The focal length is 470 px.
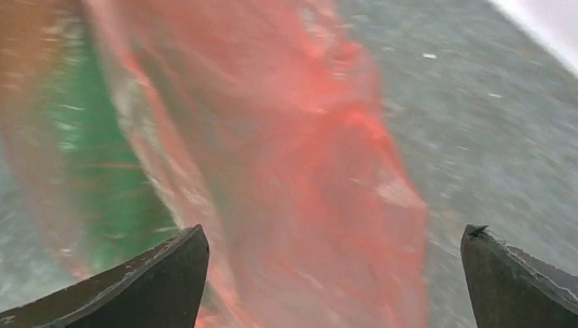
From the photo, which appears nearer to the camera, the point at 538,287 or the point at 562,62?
the point at 538,287

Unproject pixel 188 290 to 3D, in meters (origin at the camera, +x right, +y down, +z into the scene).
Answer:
(-0.027, 0.035, 0.131)

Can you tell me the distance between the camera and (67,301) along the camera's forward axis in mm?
91

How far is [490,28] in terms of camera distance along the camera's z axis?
2.045ft

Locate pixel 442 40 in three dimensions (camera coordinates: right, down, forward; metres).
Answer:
(0.206, -0.164, 0.607)

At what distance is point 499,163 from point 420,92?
129 millimetres

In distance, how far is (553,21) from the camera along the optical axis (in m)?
0.612

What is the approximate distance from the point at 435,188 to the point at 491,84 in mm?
176

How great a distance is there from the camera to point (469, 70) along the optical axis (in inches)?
23.14

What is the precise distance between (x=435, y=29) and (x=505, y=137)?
175mm

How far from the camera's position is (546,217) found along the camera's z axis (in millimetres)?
503

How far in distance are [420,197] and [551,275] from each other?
420mm

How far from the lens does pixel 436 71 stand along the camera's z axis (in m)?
0.584

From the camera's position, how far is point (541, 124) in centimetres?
55.9

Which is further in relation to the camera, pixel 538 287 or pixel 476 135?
pixel 476 135

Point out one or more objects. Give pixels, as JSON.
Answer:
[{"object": "trash bag", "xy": [261, 138]}]

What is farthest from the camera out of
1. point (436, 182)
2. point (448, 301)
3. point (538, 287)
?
point (436, 182)

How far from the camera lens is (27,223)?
46.7 cm
